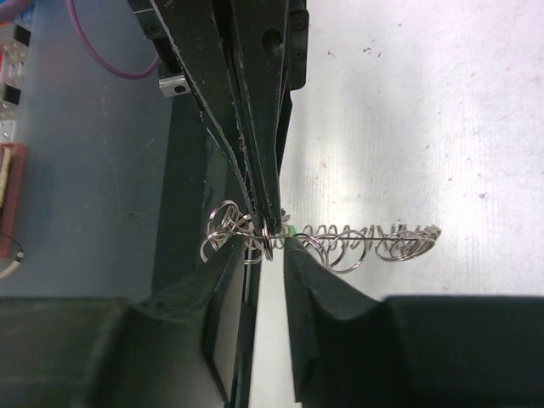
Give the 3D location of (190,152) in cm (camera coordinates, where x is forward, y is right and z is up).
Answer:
(45.1, -10.7, 6.8)

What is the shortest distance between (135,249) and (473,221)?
412 mm

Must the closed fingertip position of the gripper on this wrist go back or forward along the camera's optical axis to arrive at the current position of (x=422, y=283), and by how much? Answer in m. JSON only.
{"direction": "forward", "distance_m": 0.173}

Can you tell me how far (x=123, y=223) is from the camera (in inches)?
18.92

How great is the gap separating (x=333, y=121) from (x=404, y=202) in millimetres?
120

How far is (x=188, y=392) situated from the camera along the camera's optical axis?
0.063 metres

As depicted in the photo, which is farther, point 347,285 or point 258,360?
point 258,360

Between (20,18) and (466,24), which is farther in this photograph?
(20,18)

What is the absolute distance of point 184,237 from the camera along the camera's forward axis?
0.436 meters

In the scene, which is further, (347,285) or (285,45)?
(285,45)

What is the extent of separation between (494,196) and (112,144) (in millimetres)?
502

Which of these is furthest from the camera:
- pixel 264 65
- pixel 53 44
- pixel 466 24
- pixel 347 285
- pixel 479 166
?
pixel 53 44

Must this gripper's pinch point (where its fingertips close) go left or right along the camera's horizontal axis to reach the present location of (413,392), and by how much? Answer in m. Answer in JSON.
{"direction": "right", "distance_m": 0.016}

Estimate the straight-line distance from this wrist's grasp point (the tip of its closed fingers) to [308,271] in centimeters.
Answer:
5.1

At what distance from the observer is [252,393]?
0.372 m

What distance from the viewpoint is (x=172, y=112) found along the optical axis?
0.474m

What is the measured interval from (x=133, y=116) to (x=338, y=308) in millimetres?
509

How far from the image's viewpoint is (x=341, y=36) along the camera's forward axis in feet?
1.283

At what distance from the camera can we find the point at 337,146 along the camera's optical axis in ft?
1.229

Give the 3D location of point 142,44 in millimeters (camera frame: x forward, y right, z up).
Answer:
(519, -200, 248)

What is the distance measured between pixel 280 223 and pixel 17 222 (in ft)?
2.023

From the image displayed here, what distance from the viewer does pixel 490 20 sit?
1.087ft

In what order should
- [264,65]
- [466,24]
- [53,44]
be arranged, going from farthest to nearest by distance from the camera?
[53,44] → [466,24] → [264,65]

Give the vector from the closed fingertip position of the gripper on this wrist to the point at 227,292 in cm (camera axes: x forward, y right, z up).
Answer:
(-5.3, -0.9, -0.7)

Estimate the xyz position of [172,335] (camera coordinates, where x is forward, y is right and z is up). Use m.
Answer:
(0.045, -0.013, -0.018)

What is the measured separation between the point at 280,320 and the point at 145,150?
0.995 feet

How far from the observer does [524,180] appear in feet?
0.990
